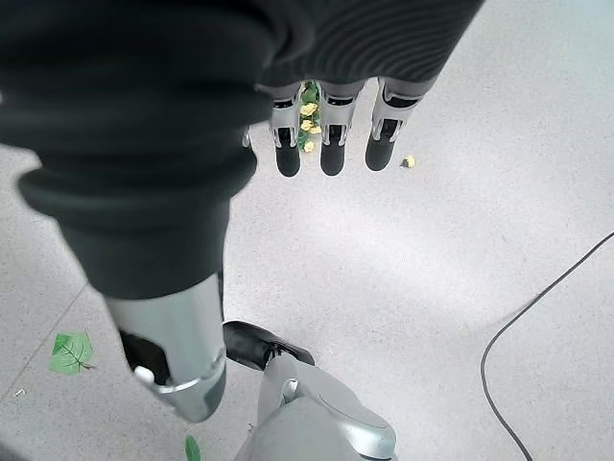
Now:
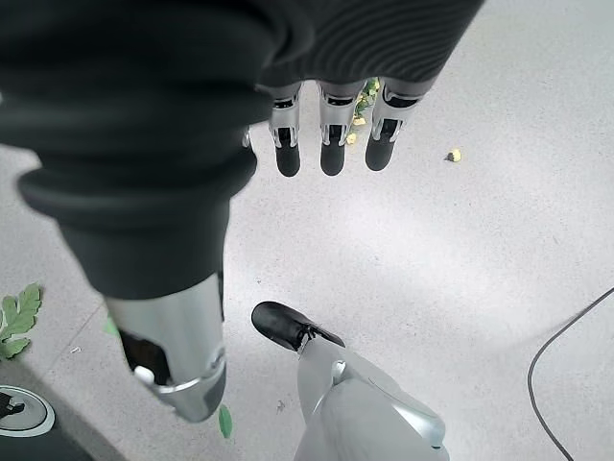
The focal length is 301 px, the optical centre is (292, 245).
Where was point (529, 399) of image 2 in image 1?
[485, 394]
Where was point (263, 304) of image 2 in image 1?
[227, 325]
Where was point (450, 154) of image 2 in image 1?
[405, 160]
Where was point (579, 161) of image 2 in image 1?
[522, 163]
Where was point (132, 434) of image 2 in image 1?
out of view
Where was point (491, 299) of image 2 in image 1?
[449, 299]
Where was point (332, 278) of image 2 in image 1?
[297, 290]
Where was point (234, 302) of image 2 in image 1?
hidden
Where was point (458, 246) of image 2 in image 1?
[416, 250]
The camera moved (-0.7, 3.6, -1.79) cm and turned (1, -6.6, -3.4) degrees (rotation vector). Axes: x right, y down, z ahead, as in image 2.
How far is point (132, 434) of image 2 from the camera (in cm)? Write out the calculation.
Match in image 1: out of view, so can't triangulate
Estimated depth: about 54.8 cm
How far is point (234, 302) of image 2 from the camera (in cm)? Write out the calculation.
Match in image 1: hidden, so can't triangulate
Estimated depth: about 59.8 cm
